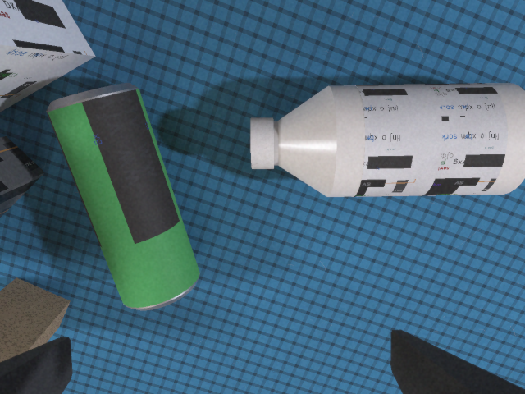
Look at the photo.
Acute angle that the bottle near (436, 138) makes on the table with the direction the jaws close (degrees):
0°
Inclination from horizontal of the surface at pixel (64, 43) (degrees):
90°
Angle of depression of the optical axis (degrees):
73°
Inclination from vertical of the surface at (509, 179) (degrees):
58°
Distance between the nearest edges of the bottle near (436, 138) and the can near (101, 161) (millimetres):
54 millimetres
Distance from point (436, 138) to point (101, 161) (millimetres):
178 millimetres
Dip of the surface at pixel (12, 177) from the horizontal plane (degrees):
90°
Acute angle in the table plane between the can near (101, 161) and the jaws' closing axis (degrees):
76°
